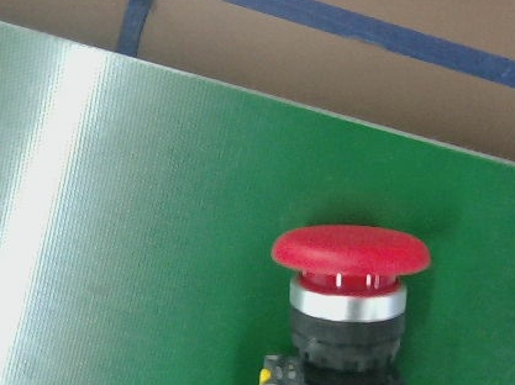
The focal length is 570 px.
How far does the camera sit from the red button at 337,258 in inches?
approximately 5.7in
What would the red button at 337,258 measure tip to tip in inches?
approximately 1.6in
